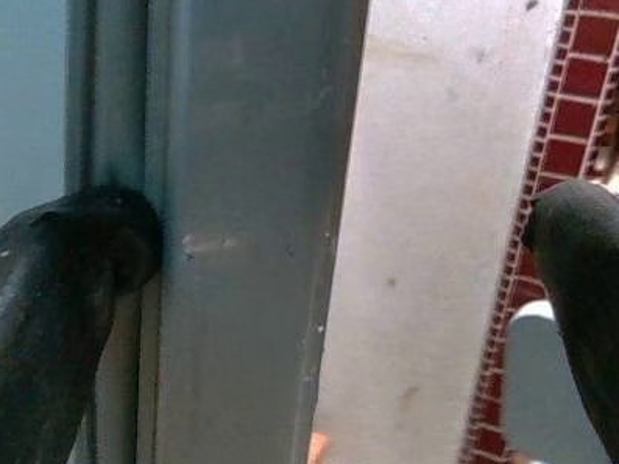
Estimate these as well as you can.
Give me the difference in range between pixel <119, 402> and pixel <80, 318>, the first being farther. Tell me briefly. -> From the camera, pixel <119, 402> is more distant than pixel <80, 318> by 2.7 centimeters.
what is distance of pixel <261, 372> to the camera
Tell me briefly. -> Pixel <261, 372> sits 10.6 centimeters from the camera.
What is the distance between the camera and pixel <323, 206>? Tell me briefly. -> Pixel <323, 206> appears at a camera distance of 9.7 centimeters.
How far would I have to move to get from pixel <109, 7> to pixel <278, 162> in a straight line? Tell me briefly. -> Measured in 3D, the distance from pixel <109, 7> to pixel <278, 162> is 3.1 centimeters.
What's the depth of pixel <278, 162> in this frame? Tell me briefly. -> Along the camera's viewing axis, pixel <278, 162> is 9.1 centimeters out.
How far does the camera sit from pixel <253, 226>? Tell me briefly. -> Pixel <253, 226> appears at a camera distance of 9.4 centimeters.
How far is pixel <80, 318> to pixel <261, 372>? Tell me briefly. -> Measured point to point, pixel <80, 318> and pixel <261, 372> are 3.8 centimeters apart.
